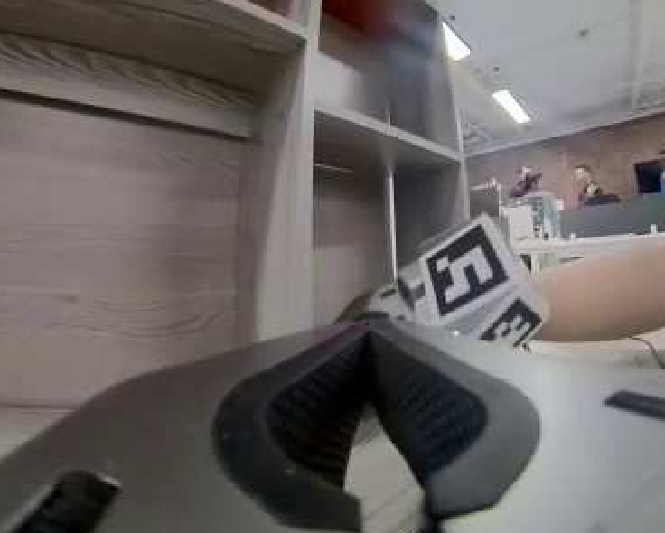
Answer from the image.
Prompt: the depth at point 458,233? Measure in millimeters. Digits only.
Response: 190

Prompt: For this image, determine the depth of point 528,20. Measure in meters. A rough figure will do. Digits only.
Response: 1.58

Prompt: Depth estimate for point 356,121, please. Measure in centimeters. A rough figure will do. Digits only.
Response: 22

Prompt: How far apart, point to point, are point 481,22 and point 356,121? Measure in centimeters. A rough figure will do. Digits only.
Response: 309

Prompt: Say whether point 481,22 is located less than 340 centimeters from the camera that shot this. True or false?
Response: True.

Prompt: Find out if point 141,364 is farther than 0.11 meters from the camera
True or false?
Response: True.

